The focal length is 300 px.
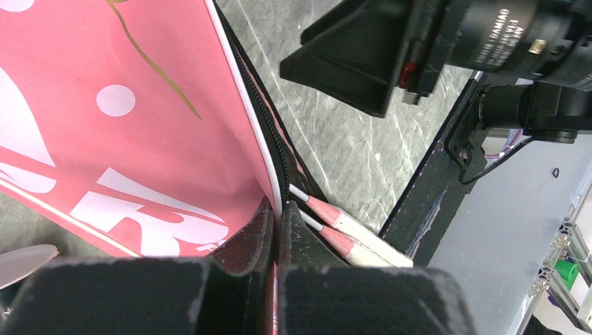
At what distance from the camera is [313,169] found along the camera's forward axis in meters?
0.341

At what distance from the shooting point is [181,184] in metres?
0.224

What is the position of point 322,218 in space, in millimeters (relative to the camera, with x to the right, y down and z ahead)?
(30, 54, 333)

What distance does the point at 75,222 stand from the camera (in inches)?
8.67

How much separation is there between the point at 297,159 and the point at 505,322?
0.640 meters

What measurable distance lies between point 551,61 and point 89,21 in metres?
0.285

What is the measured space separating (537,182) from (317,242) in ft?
2.303

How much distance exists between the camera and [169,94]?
213 millimetres

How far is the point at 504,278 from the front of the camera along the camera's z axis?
1.968ft

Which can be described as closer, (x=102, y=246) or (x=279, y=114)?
(x=102, y=246)

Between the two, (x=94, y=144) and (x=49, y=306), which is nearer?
(x=49, y=306)

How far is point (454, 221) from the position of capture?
48.2 centimetres

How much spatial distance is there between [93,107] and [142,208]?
80 mm

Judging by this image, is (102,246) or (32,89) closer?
(32,89)

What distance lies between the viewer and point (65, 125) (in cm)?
21.2

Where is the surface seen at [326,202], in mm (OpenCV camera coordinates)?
(35, 38, 341)

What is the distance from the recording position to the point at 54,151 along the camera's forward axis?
21.1cm

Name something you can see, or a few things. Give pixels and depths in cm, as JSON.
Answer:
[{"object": "pink SPORT bag", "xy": [139, 125], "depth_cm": 22.2}]
